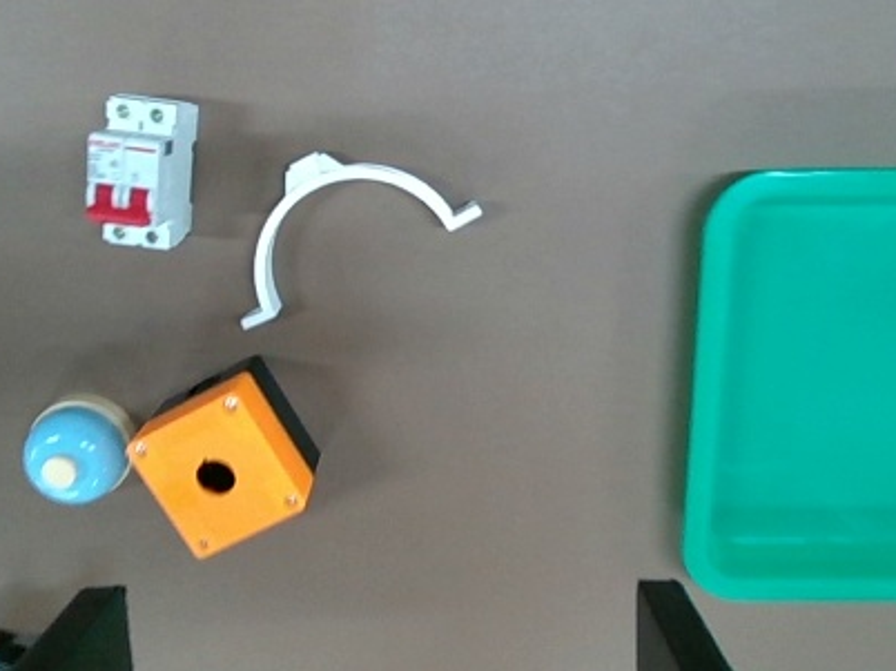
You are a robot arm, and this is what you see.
What is the projected distance from the fingertips to the white curved clip at (317, 170) along the approach direction, in cm?
Answer:
around 33cm
From fingertips to the circuit breaker at (139, 157), what's the distance, in cm?
Answer:
around 32cm
left/right distance from the fingertips to the white curved clip at (317, 170)
Report lengths in cm.
Answer:
left by 5cm
up or down in the picture so the gripper points at the white curved clip at (317, 170)
Answer:
up
